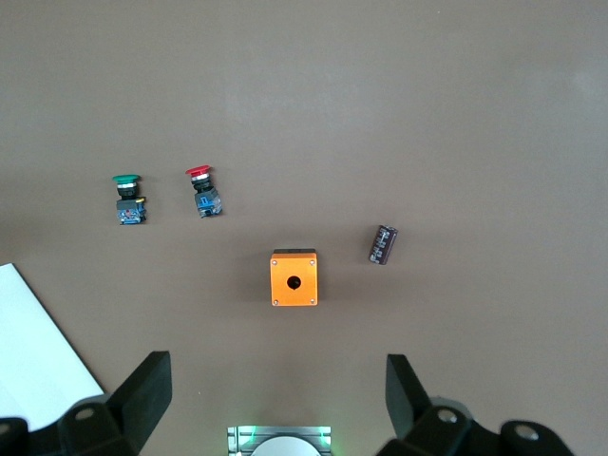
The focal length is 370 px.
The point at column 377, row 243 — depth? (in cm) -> Maybe 60.9 centimetres.
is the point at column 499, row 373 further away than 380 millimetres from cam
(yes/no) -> Yes
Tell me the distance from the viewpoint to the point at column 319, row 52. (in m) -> The camera is 0.564 metres from the point at column 319, row 52.
